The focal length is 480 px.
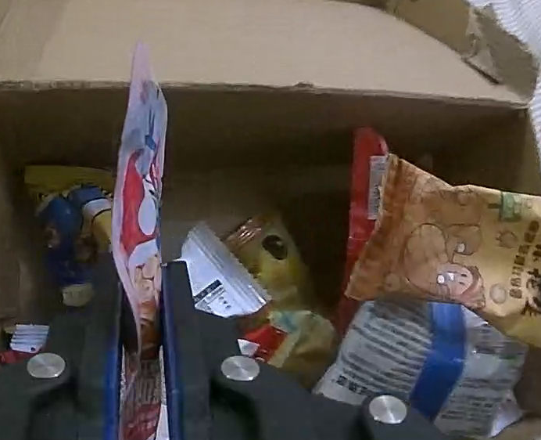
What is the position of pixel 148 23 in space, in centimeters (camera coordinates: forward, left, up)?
(21.2, 5.6, 9.4)

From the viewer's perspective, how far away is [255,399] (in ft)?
0.241

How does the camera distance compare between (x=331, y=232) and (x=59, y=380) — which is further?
(x=331, y=232)

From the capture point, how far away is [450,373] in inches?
7.07

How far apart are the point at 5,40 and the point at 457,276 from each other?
0.672 ft

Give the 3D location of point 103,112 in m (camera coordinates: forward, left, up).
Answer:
(0.171, 0.062, 0.040)

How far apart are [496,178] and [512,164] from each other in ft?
0.049

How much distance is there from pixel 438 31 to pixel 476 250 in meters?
0.195

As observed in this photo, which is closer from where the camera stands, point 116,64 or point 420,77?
point 116,64

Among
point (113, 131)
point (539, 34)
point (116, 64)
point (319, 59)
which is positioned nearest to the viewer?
point (116, 64)

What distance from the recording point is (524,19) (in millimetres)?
509

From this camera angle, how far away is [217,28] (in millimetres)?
220

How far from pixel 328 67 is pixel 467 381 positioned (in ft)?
0.478

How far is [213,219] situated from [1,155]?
0.398 feet

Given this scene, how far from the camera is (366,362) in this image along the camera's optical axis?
0.636ft

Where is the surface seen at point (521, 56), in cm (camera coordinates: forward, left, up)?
(25.1, -15.7, 8.7)

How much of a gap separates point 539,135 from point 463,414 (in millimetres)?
330

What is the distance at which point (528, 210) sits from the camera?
0.551ft

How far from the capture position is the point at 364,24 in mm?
289

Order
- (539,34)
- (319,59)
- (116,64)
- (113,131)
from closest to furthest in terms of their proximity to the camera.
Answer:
1. (116,64)
2. (113,131)
3. (319,59)
4. (539,34)

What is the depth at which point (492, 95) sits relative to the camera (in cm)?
23.3

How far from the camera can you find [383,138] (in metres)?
0.258

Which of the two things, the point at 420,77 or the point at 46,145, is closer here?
the point at 46,145
